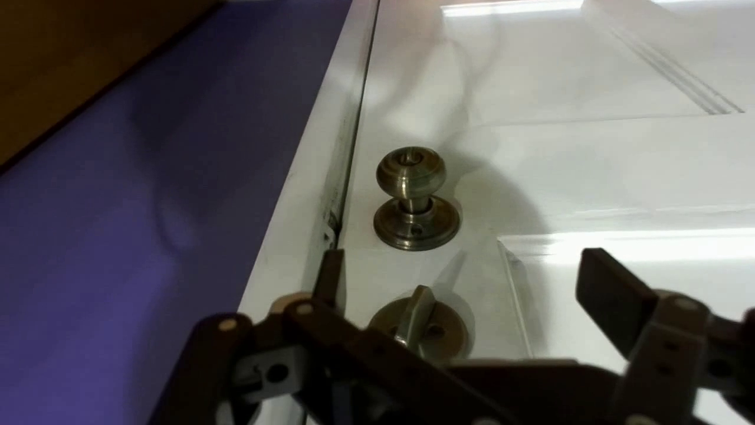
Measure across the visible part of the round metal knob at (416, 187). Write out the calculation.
Actual size ≈ 7.7 cm
Edge pixels: (416, 147), (416, 250)
Size in pixels = 250 − 147 = 103 px
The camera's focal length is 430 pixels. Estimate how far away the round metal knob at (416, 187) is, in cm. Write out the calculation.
Depth = focal length × actual size / size in pixels = 430 × 7.7 / 103 = 32.1 cm
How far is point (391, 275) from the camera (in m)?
0.306
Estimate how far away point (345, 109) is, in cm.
48.8
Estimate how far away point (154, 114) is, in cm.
54.7
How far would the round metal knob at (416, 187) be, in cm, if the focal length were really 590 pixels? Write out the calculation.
Depth = focal length × actual size / size in pixels = 590 × 7.7 / 103 = 44.1 cm
